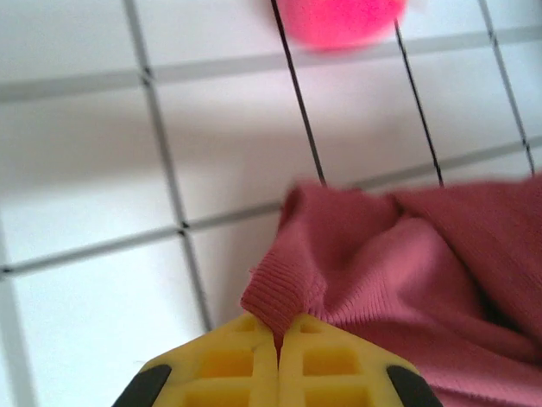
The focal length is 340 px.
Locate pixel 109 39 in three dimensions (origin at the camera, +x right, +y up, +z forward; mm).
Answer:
(-102, 103, 213)

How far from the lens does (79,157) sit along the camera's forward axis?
200mm

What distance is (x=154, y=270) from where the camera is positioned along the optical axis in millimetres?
203

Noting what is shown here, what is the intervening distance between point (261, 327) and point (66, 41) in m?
0.22

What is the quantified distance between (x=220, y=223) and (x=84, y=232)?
0.260 feet

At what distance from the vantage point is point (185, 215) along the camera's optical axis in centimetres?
21.2

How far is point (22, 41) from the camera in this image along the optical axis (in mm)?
200

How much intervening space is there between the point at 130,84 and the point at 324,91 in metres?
0.13

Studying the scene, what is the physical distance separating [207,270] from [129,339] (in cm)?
5.9

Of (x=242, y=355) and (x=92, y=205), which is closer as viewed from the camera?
(x=242, y=355)

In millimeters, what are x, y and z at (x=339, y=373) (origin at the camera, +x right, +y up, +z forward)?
(15, -36, 72)

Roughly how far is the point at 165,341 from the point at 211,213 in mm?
81

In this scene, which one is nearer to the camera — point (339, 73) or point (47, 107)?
point (47, 107)

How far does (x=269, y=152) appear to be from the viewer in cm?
23.3

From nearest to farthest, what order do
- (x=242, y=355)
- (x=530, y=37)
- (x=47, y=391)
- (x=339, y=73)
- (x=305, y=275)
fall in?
(x=242, y=355), (x=305, y=275), (x=47, y=391), (x=339, y=73), (x=530, y=37)

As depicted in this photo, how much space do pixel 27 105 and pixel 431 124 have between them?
28.1cm

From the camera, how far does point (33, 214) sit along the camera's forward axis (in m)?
0.19

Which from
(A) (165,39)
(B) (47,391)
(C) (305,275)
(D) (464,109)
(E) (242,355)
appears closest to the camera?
(E) (242,355)

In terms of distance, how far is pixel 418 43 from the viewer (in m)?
0.28

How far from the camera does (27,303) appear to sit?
18.3 cm

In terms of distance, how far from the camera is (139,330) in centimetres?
19.7

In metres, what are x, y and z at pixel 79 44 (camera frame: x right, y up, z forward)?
(-0.118, 0.098, 0.208)

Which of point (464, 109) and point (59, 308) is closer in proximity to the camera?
point (59, 308)
